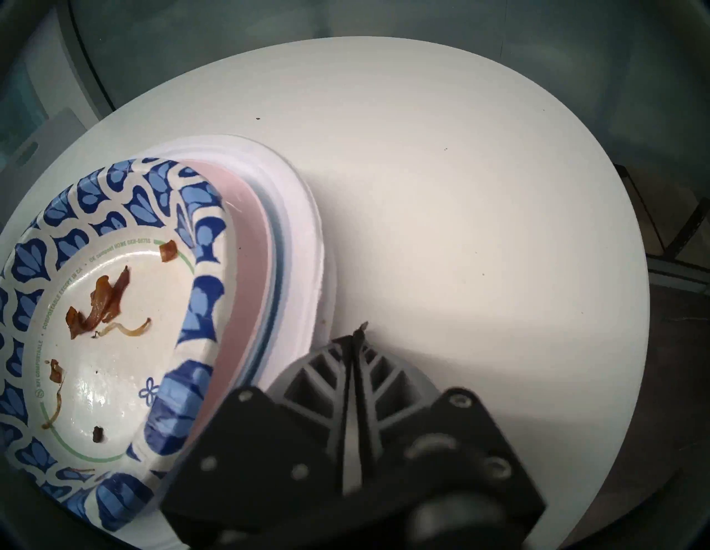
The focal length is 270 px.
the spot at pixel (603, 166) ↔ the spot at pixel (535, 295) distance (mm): 160
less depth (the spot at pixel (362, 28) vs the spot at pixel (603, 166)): spot at pixel (603, 166)
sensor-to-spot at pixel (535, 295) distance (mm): 134
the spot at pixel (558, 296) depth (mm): 131
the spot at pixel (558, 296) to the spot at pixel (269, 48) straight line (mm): 702
